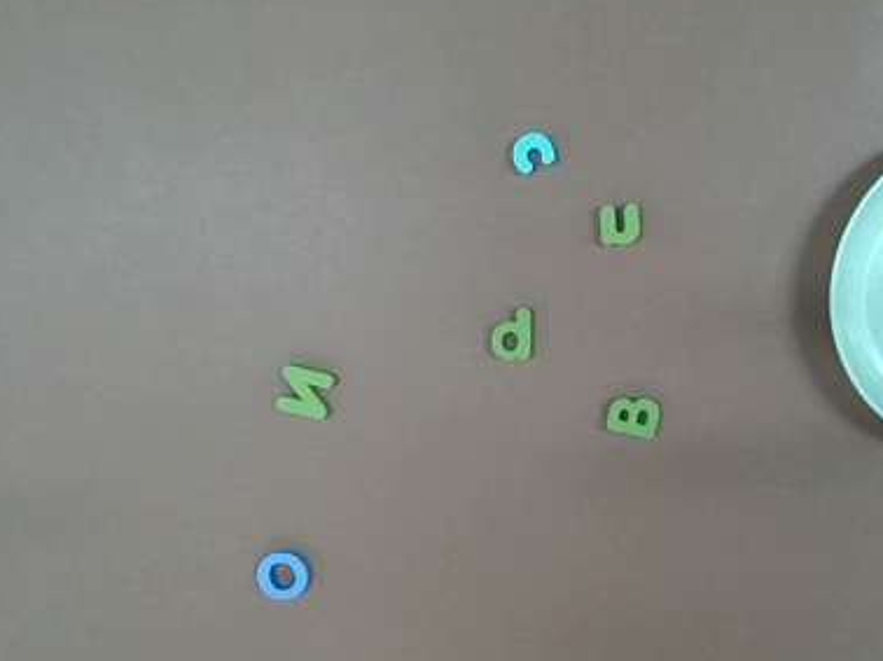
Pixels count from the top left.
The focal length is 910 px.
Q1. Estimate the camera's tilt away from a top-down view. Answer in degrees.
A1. 6

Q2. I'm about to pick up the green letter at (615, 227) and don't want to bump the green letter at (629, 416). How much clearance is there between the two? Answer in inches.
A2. 4

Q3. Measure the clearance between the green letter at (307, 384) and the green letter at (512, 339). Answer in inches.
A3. 4

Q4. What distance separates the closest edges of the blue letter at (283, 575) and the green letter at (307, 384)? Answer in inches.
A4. 3

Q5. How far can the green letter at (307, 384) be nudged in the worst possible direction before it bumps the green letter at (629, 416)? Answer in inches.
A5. 7

